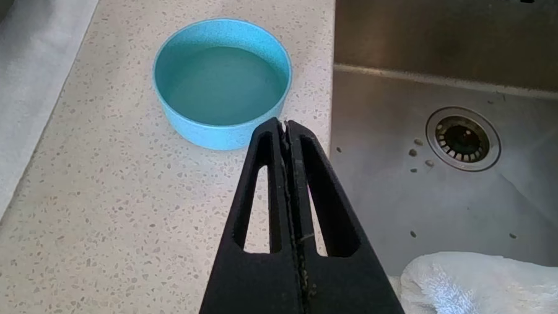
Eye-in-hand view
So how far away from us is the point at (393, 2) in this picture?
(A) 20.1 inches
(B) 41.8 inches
A
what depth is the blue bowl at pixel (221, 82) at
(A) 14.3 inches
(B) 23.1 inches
A
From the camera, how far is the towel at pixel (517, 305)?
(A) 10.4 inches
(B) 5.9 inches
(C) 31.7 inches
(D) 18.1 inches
A
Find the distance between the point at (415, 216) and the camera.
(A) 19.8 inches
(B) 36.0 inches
A
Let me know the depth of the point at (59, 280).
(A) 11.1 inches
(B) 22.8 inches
A
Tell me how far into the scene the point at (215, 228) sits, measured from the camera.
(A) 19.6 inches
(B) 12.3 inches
B
